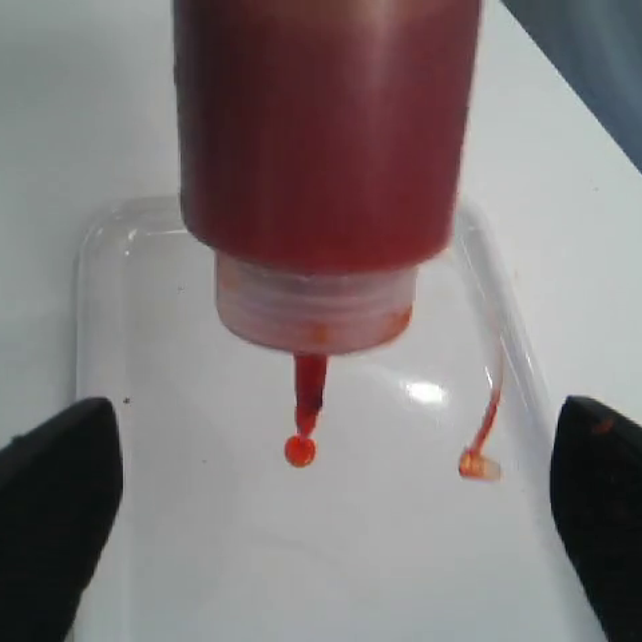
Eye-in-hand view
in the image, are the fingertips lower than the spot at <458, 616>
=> no
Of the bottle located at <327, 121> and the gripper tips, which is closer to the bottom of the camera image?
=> the gripper tips
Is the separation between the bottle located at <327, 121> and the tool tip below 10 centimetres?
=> yes
